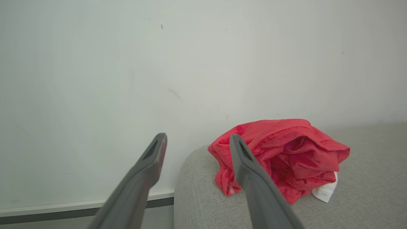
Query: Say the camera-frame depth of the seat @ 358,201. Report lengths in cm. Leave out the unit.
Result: 19.7
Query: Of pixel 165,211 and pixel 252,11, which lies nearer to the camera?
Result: pixel 252,11
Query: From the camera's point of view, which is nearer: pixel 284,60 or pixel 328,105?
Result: pixel 284,60
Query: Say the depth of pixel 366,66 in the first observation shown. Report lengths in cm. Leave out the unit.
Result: 55.0
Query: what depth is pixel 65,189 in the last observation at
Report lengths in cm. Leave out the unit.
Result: 48.3
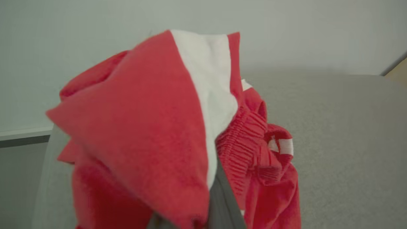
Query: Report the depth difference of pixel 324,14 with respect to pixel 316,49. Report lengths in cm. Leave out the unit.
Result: -7.9
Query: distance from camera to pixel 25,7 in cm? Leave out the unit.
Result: 24.4
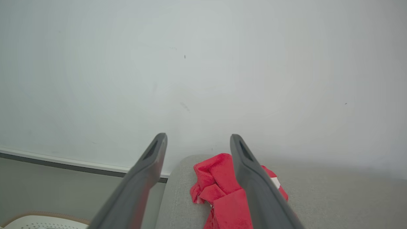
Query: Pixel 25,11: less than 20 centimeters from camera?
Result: No
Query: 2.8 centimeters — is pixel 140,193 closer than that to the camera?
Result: No
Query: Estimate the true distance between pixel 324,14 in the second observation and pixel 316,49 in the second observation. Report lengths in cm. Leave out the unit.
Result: 10.3
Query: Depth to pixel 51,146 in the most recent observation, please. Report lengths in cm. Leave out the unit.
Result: 66.5
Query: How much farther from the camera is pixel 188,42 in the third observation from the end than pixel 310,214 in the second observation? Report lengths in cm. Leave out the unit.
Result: 27.5
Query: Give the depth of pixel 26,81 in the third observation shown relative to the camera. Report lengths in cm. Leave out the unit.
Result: 51.7
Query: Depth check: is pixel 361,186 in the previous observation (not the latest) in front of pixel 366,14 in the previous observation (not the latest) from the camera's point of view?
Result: Yes
